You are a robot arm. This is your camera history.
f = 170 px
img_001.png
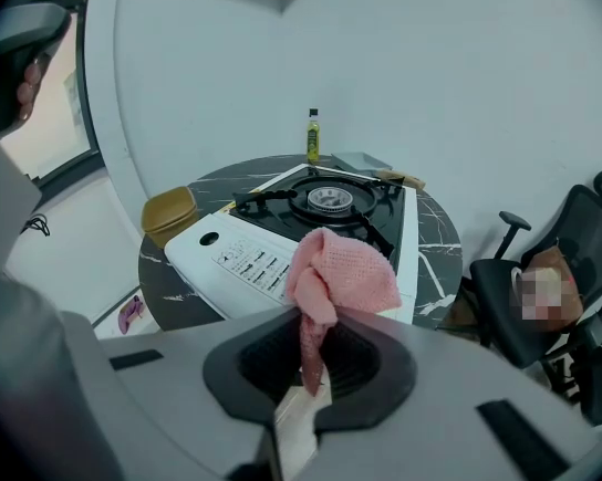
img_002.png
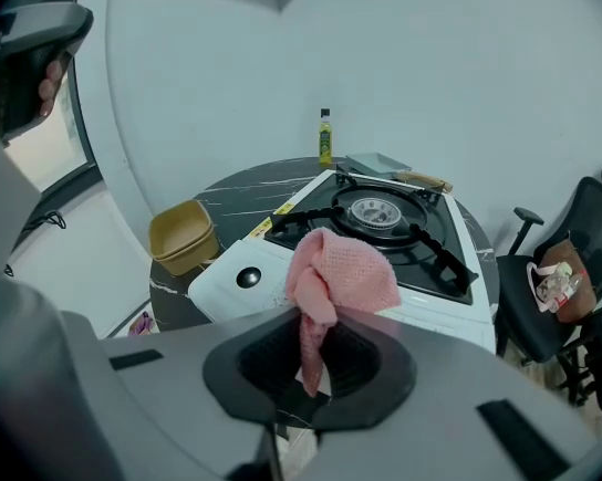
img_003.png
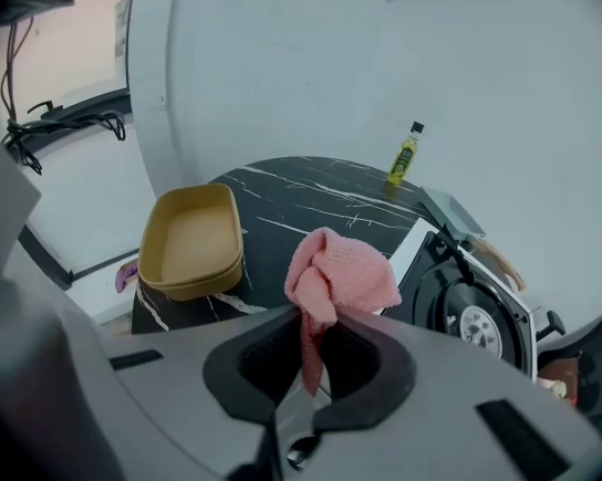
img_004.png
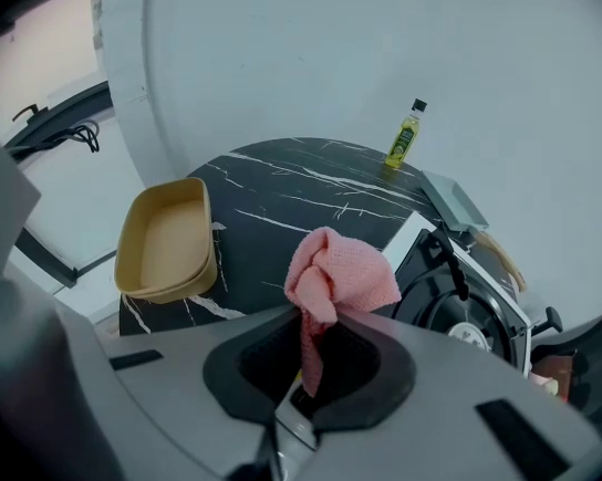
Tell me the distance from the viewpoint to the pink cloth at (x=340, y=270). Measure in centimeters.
9.7 cm, roughly.
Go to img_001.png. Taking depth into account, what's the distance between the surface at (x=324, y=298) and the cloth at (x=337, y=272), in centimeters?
The distance is about 1.7 cm.
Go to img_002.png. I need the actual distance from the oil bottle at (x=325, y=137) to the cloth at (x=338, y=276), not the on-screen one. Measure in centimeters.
roughly 61.8 cm
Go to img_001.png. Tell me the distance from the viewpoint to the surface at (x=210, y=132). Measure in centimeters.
Close to 68.8 cm.
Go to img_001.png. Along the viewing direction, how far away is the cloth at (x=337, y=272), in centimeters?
Around 9.8 cm.
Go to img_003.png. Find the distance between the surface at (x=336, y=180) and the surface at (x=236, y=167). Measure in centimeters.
My estimate is 44.2 cm.
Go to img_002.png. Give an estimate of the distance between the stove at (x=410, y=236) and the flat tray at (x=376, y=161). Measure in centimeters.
My estimate is 57.1 cm.
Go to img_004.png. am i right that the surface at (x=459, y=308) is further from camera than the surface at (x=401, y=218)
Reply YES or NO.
NO
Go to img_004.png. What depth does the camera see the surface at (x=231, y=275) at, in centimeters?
20.5 cm from the camera.
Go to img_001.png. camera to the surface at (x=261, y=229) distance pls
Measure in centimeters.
Estimated at 19.0 cm.
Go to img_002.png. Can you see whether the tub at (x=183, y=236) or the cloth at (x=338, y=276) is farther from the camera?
The tub is further.
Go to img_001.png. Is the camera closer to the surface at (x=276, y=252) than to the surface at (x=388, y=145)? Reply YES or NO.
YES
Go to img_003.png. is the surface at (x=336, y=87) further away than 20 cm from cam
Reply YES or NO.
YES
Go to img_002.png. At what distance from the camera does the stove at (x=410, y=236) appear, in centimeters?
Approximately 15.5 cm.
